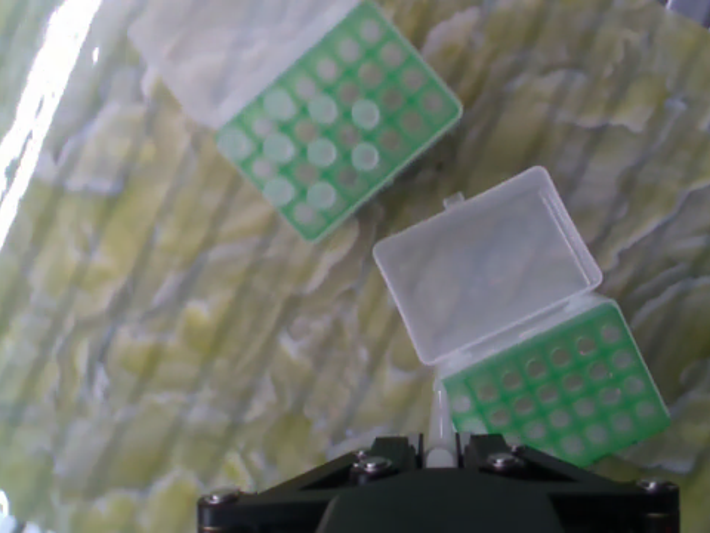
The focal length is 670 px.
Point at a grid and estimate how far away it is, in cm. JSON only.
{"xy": [360, 105], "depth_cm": 37.6}
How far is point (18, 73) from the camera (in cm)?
50.6
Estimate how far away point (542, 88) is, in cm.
51.6
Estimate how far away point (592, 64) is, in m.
0.52
